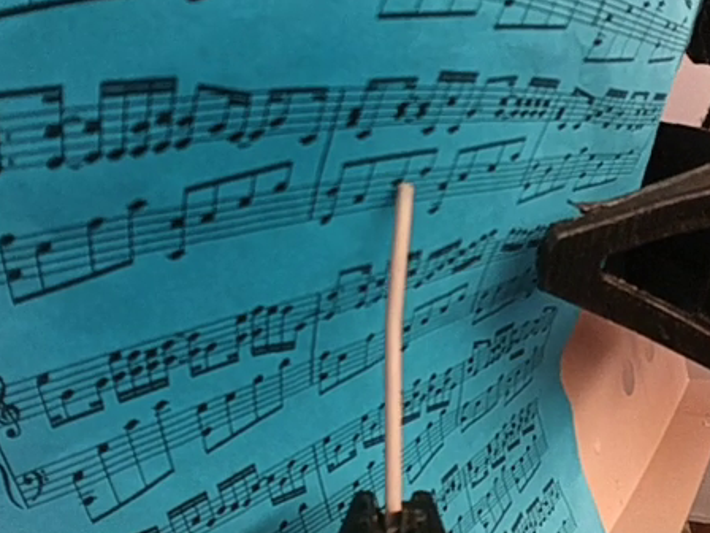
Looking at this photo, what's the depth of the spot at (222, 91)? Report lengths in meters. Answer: 0.065 m
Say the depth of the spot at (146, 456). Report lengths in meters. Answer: 0.087 m
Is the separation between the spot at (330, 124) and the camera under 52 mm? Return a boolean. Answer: false
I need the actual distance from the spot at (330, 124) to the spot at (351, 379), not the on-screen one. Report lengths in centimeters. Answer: 5.5 cm
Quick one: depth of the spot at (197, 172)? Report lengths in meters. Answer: 0.070 m
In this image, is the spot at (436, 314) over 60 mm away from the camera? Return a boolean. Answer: true
